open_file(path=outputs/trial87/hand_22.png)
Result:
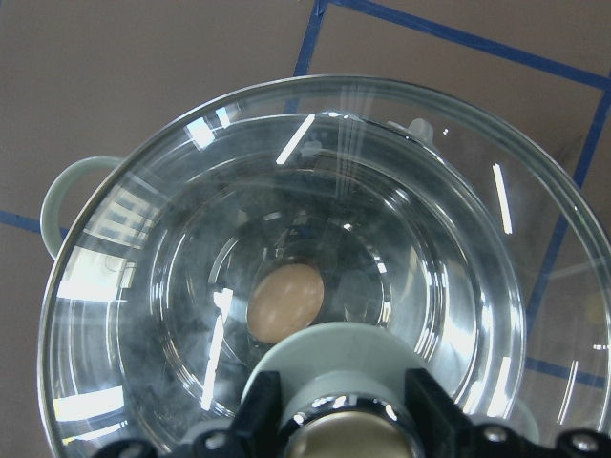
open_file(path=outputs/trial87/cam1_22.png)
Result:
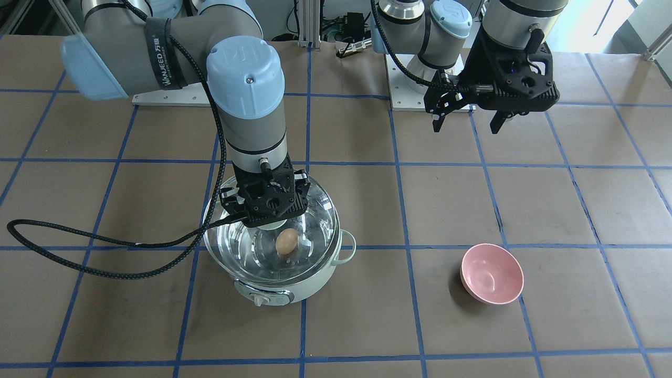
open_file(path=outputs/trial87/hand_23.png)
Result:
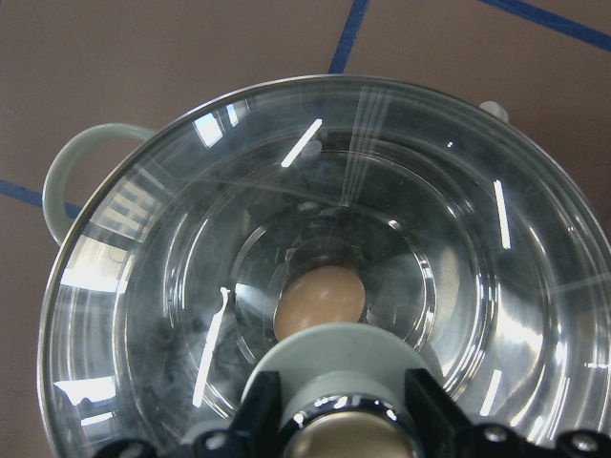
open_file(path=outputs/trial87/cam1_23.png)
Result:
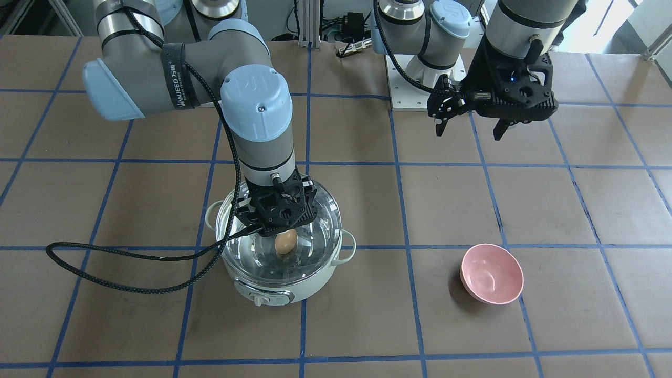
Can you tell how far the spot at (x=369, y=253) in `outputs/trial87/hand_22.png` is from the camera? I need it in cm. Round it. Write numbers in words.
twenty-seven centimetres
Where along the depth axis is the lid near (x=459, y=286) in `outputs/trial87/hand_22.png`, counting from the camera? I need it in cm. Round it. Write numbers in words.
twenty-five centimetres
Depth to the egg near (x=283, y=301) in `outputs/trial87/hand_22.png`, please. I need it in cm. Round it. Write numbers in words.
twenty-seven centimetres
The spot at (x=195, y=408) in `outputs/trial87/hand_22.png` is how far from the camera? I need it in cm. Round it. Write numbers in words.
twenty-three centimetres
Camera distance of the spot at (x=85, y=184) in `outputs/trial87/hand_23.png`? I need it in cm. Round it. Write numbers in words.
thirty-two centimetres
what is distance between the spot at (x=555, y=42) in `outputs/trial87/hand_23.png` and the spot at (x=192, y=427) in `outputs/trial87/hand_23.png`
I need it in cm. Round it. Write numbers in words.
thirty-four centimetres
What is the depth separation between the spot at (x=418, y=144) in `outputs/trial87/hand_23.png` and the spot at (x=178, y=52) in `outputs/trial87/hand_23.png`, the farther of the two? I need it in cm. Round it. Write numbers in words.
eleven centimetres
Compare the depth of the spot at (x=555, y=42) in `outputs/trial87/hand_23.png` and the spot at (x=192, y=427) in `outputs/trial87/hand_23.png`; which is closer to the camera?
the spot at (x=192, y=427) in `outputs/trial87/hand_23.png`
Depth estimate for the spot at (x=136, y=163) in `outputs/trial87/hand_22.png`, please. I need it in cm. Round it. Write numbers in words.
nineteen centimetres
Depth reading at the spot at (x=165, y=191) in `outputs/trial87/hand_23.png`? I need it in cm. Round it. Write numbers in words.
nineteen centimetres
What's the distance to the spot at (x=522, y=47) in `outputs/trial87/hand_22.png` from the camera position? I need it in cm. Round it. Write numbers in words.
thirty-five centimetres
